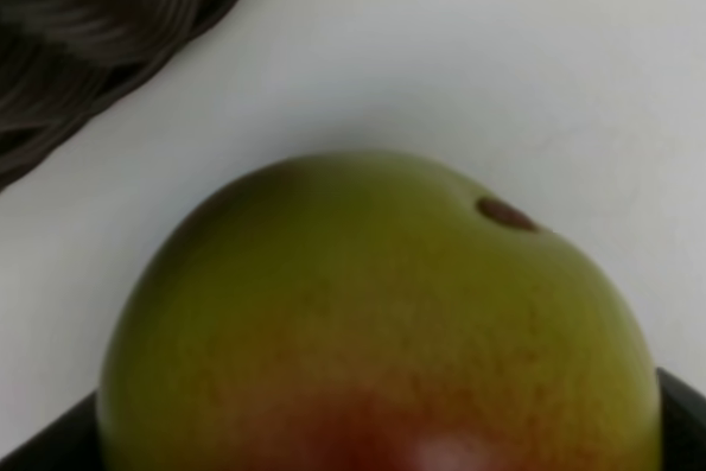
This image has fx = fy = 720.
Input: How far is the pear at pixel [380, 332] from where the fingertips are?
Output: about 0.052 meters
